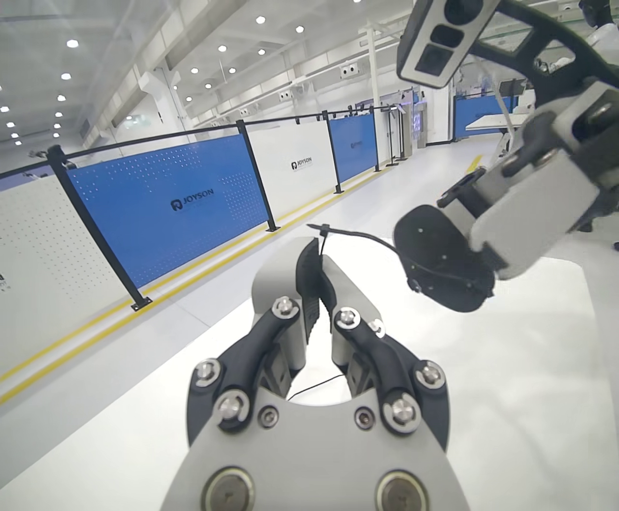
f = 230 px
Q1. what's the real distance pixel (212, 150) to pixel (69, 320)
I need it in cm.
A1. Approx. 175.7 centimetres

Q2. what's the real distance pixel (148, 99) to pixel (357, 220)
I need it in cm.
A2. Approx. 526.2 centimetres

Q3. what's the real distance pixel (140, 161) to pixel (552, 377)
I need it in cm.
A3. Approx. 238.3 centimetres

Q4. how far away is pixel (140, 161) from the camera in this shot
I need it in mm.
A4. Approx. 1729 millimetres

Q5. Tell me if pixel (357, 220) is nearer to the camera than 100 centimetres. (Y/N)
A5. N

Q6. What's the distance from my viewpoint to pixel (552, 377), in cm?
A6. Approx. 26.2 centimetres

